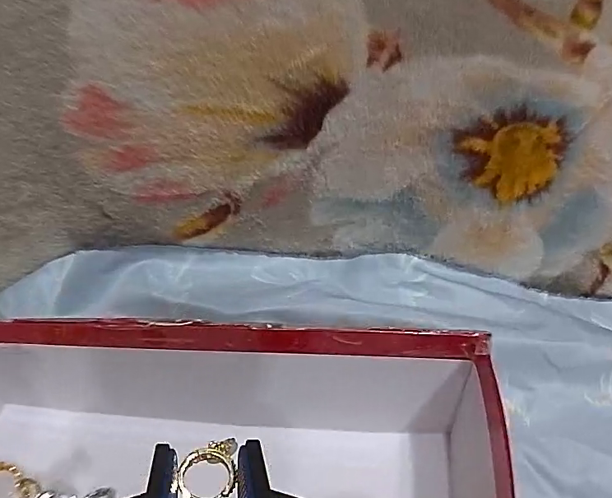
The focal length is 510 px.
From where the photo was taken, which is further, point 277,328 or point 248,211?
point 248,211

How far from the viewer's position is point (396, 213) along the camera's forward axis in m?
0.320

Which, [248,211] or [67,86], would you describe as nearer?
[67,86]

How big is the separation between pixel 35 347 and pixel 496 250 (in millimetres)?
300

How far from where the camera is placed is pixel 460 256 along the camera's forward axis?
33.4cm

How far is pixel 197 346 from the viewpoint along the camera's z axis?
0.254 meters

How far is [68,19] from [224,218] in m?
0.158

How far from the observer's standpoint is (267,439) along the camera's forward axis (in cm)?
28.9

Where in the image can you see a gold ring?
(204, 475)

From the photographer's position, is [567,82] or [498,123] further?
[498,123]

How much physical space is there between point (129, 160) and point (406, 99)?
6.45 inches

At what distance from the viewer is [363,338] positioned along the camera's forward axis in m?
0.242

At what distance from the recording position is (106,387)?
0.937 ft

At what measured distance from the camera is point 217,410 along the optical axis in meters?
0.290

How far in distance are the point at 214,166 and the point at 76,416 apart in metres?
0.190

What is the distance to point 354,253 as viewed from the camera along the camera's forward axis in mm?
348

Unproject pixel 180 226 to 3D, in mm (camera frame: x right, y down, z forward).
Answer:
(-82, -16, 332)

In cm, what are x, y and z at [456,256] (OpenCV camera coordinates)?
(10.2, 0.2, 33.4)
